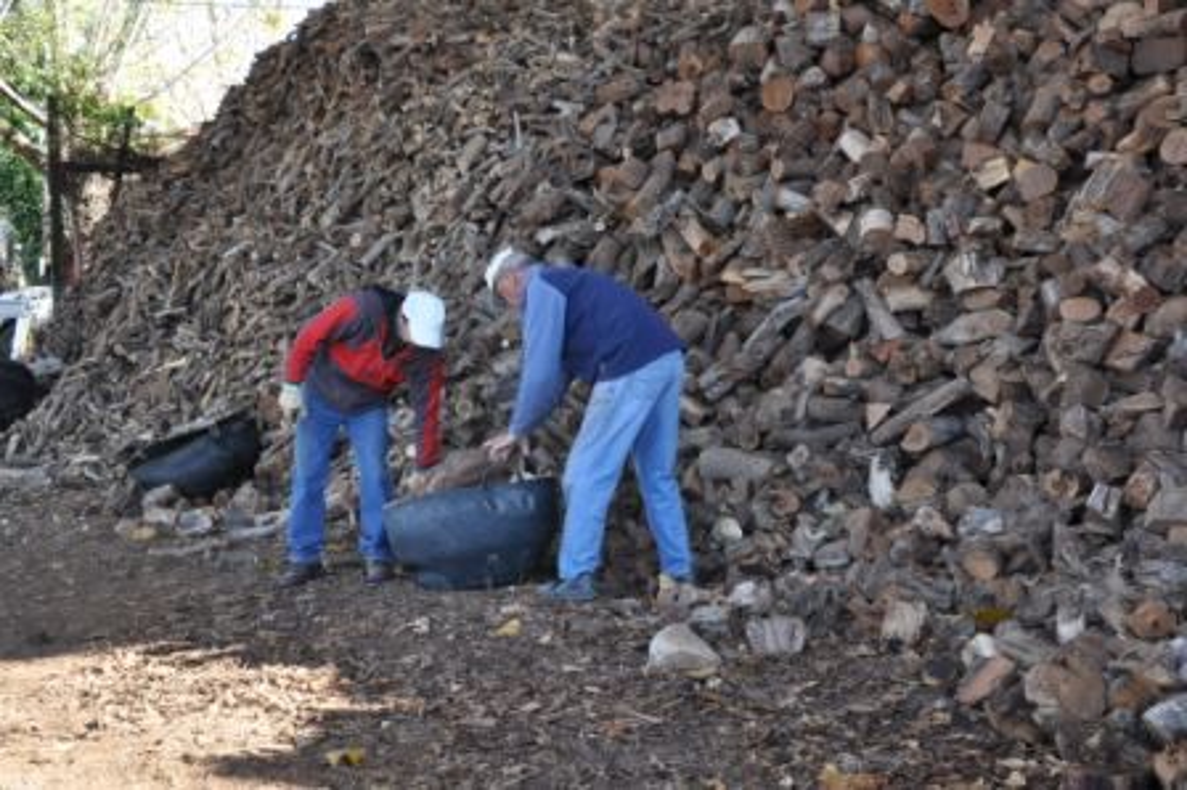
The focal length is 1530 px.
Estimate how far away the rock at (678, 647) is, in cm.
523.0
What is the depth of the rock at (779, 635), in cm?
534.8
